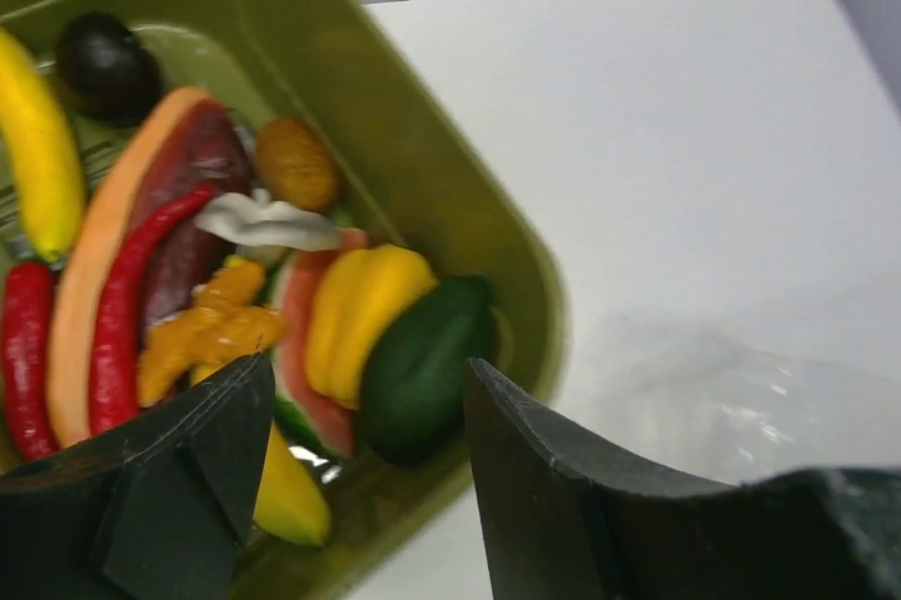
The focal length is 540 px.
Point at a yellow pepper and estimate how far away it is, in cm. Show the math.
Pixel: (364, 306)
Opposite edges: (311, 388), (400, 247)
Size in pixels = √((400 - 311)² + (388 - 247)²) = 167 px
True size ≈ 9.3 cm
Distance = focal length · true size / size in pixels = 540 · 9.3 / 167 = 30.1 cm
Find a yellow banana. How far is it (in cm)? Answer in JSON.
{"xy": [34, 125], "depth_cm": 32.1}
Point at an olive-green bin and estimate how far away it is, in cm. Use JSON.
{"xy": [447, 164], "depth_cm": 26.1}
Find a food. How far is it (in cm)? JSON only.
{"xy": [222, 288], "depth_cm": 29.1}
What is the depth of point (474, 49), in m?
0.47
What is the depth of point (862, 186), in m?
0.52
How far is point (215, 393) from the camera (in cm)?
11.0
